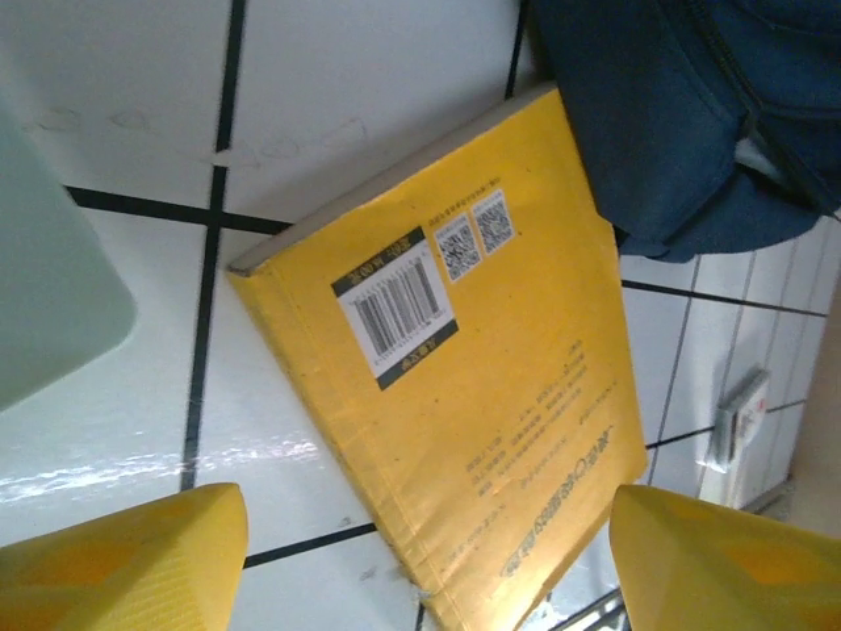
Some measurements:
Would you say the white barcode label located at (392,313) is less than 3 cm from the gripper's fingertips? no
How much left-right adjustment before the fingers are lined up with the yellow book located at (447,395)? right by 0.8 cm
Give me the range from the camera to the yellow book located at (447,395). 17.6 cm
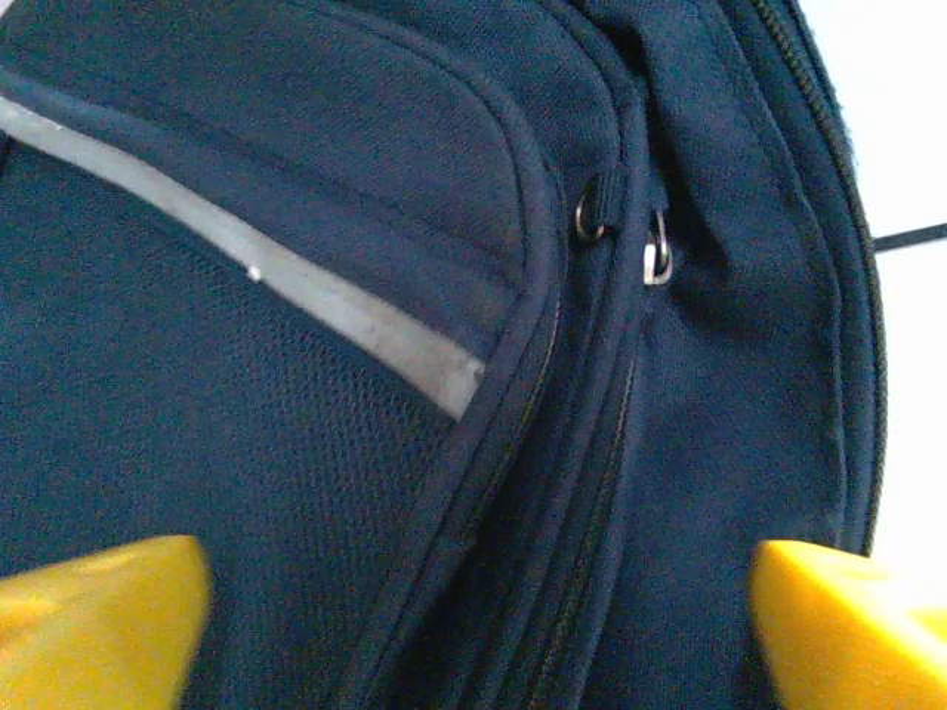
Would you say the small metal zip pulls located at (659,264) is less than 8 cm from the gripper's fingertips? yes
